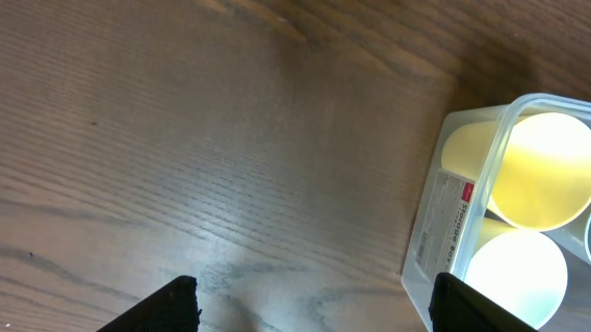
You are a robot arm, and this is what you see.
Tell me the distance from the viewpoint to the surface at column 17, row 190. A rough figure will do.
11 inches
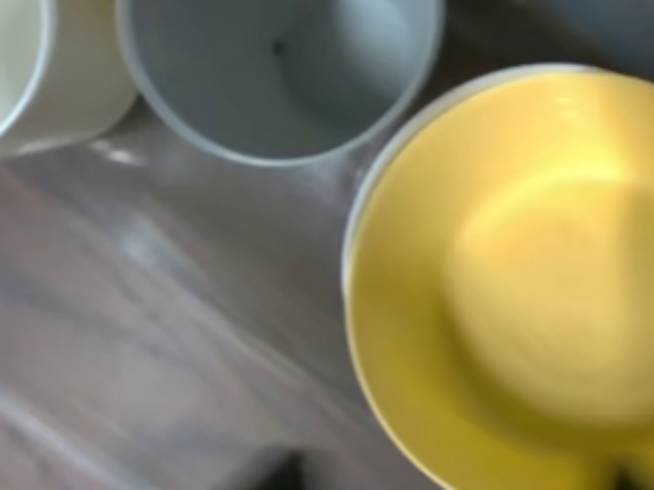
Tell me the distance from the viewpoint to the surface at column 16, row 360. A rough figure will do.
12 inches
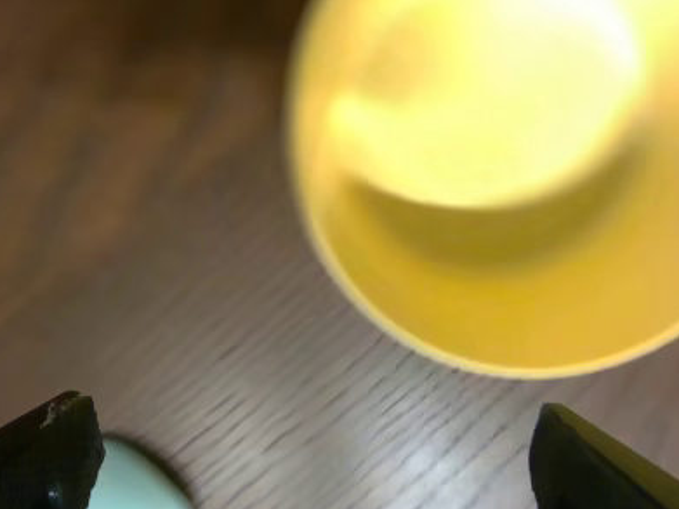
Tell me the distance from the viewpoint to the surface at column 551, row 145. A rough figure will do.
7 inches
